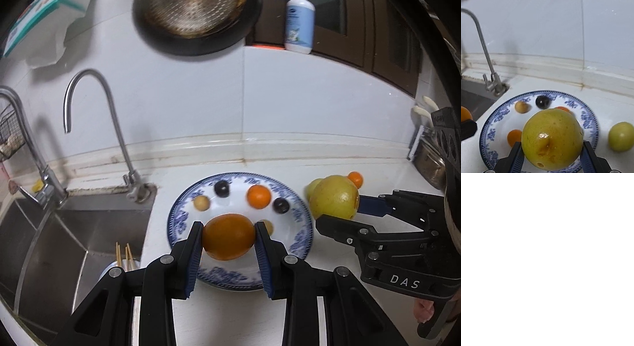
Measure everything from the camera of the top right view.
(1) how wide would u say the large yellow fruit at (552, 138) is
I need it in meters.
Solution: 0.043 meters.
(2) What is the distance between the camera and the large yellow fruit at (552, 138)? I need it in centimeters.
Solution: 8.9 centimeters.
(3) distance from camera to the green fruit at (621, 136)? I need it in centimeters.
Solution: 20.7 centimeters.
